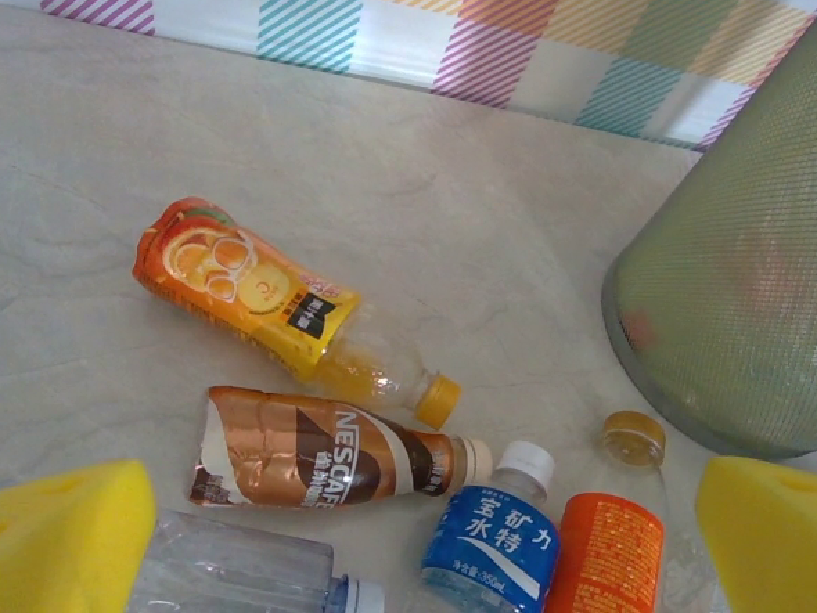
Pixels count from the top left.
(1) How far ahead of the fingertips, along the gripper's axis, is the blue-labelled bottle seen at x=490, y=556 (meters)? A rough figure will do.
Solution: 0.10 meters
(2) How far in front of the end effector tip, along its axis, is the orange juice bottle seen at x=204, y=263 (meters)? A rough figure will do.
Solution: 0.21 meters
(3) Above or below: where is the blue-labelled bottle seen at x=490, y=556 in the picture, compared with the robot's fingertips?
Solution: below
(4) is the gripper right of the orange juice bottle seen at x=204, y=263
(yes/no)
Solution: yes
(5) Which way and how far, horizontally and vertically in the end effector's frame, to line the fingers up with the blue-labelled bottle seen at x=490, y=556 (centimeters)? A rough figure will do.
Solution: 3 centimeters right; 16 centimeters down
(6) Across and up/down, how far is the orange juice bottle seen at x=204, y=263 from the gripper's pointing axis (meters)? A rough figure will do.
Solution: 0.12 meters left; 0.05 meters down
